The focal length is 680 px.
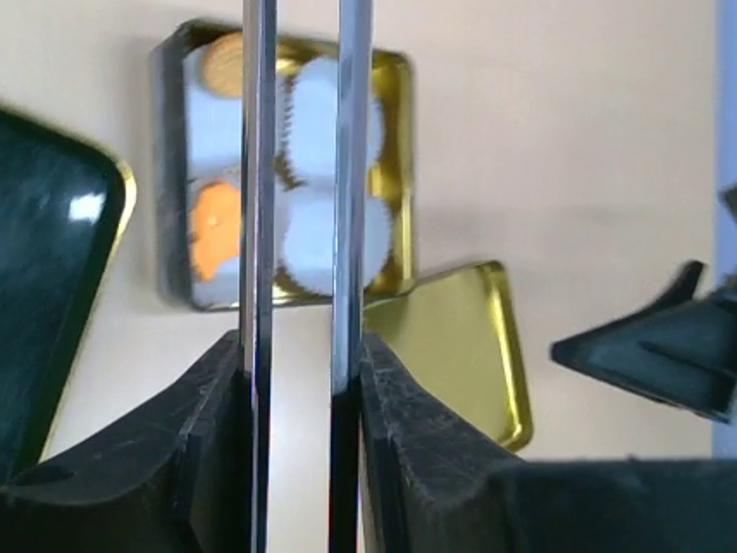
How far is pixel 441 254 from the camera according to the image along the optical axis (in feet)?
1.856

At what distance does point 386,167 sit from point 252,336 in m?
0.390

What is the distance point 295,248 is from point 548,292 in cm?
28.4

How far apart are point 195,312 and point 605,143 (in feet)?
1.514

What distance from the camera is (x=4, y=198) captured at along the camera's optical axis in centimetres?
36.7

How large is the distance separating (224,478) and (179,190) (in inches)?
11.98

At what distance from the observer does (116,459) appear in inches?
3.03

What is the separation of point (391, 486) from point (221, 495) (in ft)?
0.148

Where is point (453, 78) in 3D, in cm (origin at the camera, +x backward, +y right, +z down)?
(-56.7, 7.1, -16.6)

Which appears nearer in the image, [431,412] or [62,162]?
[431,412]

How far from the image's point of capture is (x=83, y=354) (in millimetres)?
397

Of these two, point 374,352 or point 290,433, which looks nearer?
point 374,352

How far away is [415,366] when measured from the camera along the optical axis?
21.70 inches

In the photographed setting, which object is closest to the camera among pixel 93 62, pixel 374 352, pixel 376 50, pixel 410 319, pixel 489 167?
pixel 374 352

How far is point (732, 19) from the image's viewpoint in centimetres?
80.9

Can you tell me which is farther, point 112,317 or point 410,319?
point 410,319

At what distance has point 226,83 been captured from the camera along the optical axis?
1.383ft

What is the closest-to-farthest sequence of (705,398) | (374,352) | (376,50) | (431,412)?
(431,412) < (374,352) < (705,398) < (376,50)

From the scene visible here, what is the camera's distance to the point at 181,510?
76mm

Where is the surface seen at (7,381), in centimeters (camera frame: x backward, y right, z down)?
(-37.1, -20.5, 6.0)

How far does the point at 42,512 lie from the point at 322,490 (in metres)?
0.484

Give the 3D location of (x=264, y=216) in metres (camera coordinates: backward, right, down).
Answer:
(-0.110, -0.017, -0.010)

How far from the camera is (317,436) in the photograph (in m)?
0.499
